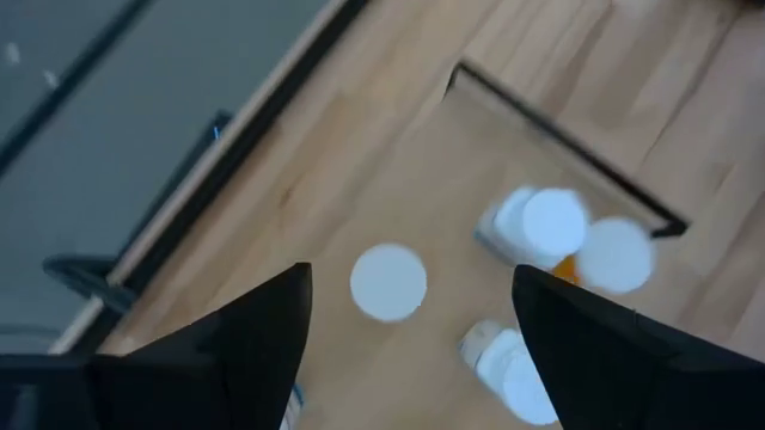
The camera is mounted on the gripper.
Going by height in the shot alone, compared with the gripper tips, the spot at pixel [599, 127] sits higher.
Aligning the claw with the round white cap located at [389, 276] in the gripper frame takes 0.8 cm to the left and 5.4 cm down.
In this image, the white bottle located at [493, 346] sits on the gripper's right.
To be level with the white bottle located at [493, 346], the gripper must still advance 9.3 cm.
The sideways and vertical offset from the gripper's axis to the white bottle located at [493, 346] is 5.4 cm to the right and 9.5 cm down.
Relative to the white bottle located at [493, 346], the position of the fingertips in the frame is higher.
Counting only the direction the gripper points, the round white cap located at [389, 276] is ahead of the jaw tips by 10.5 cm.
